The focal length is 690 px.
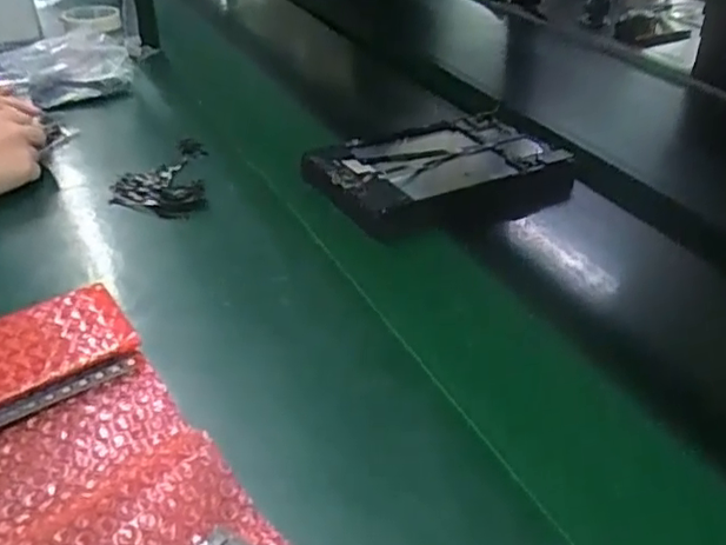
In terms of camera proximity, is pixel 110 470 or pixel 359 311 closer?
pixel 110 470

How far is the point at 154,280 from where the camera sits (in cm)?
55.8

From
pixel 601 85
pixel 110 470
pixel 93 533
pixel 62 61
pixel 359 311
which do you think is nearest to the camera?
pixel 93 533

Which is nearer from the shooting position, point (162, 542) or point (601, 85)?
point (162, 542)

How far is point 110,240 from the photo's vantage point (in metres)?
0.597

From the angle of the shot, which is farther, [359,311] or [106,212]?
[106,212]

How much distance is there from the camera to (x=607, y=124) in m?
1.283

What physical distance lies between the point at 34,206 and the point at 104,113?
0.275m

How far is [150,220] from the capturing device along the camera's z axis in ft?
2.026

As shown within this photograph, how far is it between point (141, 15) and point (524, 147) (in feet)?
1.685

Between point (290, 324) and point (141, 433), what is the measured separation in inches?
5.38

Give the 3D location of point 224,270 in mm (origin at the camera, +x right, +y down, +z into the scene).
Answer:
(-110, -2, 563)

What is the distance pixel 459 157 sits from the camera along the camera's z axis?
678mm

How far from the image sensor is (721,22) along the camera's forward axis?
2.920ft

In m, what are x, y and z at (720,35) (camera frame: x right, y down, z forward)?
(0.480, -0.318, 0.900)

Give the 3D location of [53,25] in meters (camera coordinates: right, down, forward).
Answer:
(-0.459, -0.368, 1.064)

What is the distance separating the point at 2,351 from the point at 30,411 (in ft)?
0.177

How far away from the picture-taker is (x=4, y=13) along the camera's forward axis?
0.993 metres

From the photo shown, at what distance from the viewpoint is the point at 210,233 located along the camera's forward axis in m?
0.604

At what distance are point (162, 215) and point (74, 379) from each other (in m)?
0.213

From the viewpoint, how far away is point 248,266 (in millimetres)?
563

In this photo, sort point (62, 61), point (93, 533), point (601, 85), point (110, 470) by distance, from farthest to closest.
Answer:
point (601, 85)
point (62, 61)
point (110, 470)
point (93, 533)

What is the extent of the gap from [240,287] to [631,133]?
3.313ft
